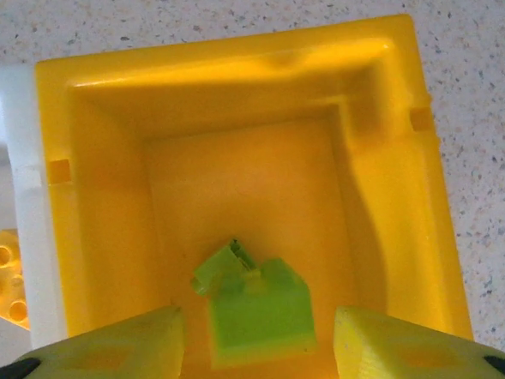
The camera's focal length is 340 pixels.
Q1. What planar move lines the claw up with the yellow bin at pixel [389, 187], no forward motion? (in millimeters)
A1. 48mm to the right, then 22mm up.

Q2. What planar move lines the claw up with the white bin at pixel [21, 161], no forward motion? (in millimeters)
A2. 71mm to the left, then 38mm up.

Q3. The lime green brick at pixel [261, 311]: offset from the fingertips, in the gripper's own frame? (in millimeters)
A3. 1mm to the right, then 21mm down, then 25mm forward.

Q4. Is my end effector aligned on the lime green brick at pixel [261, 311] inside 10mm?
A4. No.

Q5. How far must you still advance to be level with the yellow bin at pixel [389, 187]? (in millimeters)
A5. 44mm.

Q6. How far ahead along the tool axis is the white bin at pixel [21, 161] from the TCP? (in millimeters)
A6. 26mm.

